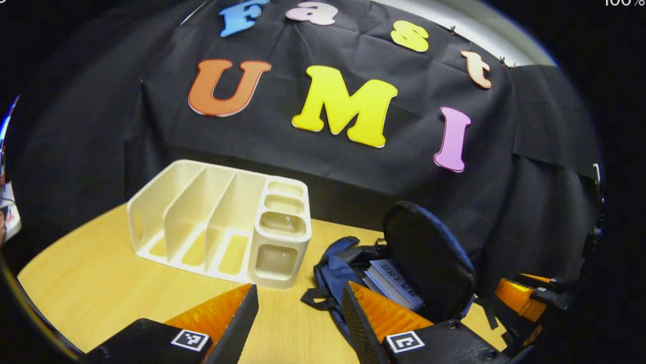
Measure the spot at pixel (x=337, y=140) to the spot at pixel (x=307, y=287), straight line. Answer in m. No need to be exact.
~0.53 meters
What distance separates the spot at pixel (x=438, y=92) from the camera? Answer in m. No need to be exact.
~0.67 meters
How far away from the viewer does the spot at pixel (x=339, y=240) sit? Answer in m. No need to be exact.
~0.60 meters
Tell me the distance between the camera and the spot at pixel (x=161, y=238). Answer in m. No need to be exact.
~0.35 meters
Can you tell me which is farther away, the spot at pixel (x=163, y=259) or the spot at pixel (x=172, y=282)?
the spot at pixel (x=163, y=259)
